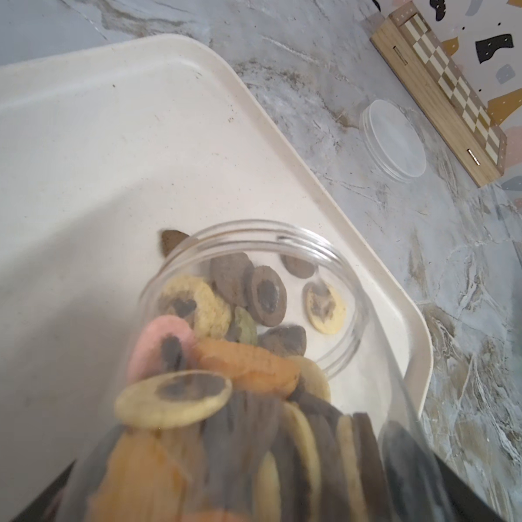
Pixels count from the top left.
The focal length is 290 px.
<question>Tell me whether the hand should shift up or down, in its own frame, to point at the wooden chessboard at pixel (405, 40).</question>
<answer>You'd move up.</answer>
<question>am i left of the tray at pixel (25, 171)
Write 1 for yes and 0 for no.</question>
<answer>0</answer>
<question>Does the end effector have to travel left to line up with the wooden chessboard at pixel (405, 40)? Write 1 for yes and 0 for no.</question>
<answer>0</answer>
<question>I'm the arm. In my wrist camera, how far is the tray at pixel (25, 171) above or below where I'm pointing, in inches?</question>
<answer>Approximately 2.7 inches up.</answer>
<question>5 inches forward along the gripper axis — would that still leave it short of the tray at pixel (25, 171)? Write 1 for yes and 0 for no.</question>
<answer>0</answer>
